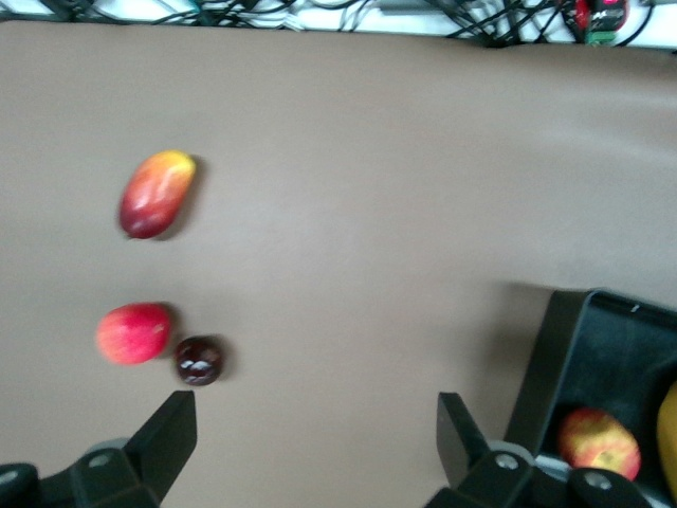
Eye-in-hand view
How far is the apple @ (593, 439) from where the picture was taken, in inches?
16.2
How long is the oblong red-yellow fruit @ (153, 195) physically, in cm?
11.3
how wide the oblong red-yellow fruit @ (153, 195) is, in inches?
2.5
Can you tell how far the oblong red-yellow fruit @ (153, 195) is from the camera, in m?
0.478
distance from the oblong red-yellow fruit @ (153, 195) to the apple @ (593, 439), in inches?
21.4
